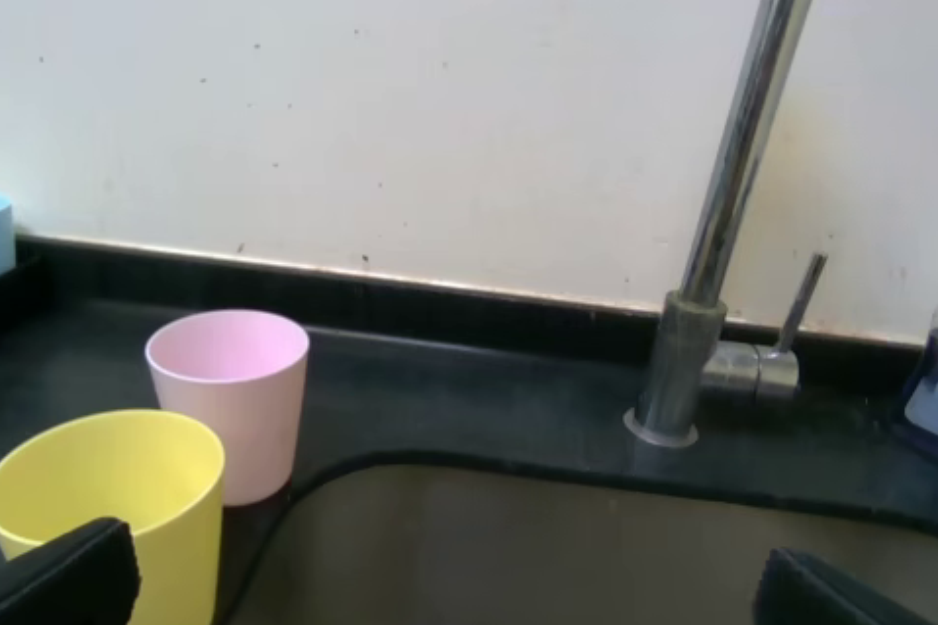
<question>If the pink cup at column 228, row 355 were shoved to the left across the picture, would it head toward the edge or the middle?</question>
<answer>the edge</answer>
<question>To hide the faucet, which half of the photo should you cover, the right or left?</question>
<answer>right</answer>
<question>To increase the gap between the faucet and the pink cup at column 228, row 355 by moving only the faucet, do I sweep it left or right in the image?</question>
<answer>right</answer>
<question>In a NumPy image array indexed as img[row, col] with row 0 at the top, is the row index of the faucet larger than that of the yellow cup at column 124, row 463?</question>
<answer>no</answer>
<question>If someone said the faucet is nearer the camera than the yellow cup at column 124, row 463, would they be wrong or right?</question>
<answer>wrong</answer>
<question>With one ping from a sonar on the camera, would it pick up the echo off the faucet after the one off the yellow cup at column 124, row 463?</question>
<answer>yes</answer>
